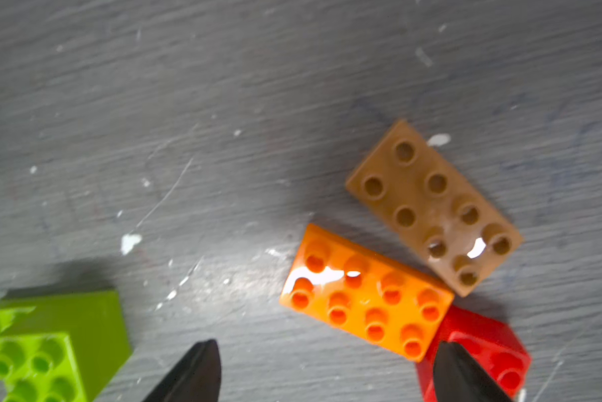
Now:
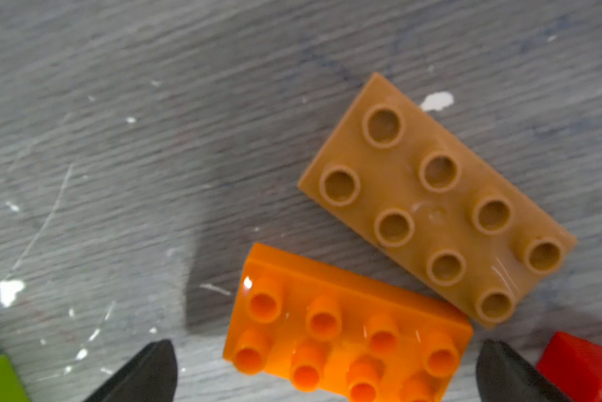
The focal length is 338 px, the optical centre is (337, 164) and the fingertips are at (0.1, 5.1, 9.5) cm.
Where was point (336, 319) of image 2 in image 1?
[361, 279]
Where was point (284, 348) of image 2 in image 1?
[324, 296]
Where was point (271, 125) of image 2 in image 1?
[328, 145]
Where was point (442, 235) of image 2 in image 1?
[436, 226]
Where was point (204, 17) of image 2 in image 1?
[294, 73]
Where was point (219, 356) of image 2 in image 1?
[271, 305]
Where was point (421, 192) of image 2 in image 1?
[424, 196]
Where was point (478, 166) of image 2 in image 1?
[462, 183]
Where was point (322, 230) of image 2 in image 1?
[355, 218]
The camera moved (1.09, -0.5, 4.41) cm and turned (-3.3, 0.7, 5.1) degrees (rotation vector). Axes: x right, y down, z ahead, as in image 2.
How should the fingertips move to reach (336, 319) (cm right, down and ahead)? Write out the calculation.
In image 1: (361, 279)
Lens distortion: small
Without the rotation = (361, 279) rotated by (3.3, -0.7, -5.1) degrees = (366, 255)
Parallax in y = 255 − 319 = -64 px
Pixels from centre = 255 − 164 = 91 px
Depth = (focal length × move down − pixels from centre × move ahead) ÷ parallax = (338 × (-0.5) − 91 × 4.41) ÷ (-64) = (-169 − 401.31) ÷ (-64) = -570.31 ÷ (-64) = 8.9 cm
Right of the camera ≈ 0.0 cm
Down from the camera ≈ 3.8 cm
Offset = (right, down, depth) − fingertips = (0.0, 3.8, 8.9) − (0.1, 5.1, 9.5) = (-0.1, -1.3, -0.6) cm
Between the fingers? maybe
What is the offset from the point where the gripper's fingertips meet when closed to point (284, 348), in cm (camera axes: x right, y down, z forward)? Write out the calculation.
In image 1: (324, 296)
Lens distortion: small
Without the rotation = (324, 296) rotated by (3.3, -0.7, -5.1) degrees = (331, 275)
Parallax in y = 275 − 348 = -73 px
Pixels from centre = 275 − 164 = 111 px
Depth = (focal length × move down − pixels from centre × move ahead) ÷ parallax = (338 × (-0.5) − 111 × 4.41) ÷ (-73) = (-169 − 489.51) ÷ (-73) = -658.51 ÷ (-73) = 9.0 cm
Right of the camera ≈ -1.4 cm
Down from the camera ≈ 4.6 cm
Offset = (right, down, depth) − fingertips = (-1.4, 4.6, 9.0) − (0.1, 5.1, 9.5) = (-1.5, -0.5, -0.5) cm
Between the fingers? yes
